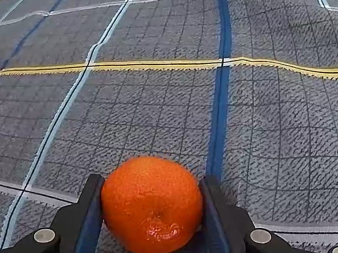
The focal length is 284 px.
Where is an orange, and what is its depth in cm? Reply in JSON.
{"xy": [152, 206], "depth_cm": 9.7}
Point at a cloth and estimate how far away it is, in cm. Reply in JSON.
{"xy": [287, 96], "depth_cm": 15.0}
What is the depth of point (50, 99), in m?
0.202
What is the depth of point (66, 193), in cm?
14.4
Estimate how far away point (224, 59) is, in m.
0.186
